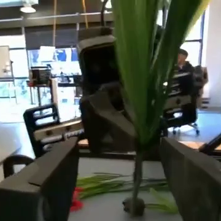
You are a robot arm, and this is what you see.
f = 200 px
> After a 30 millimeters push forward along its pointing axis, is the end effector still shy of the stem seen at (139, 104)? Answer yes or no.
no
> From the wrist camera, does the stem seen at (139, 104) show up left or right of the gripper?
right
